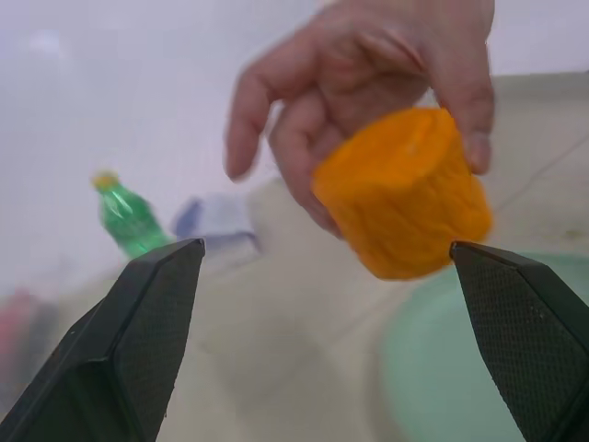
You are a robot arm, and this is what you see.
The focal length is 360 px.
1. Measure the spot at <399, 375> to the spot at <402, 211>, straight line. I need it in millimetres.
Roughly 172 mm.
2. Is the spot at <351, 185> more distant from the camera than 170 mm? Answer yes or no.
No.
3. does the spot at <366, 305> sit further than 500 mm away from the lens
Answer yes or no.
No.
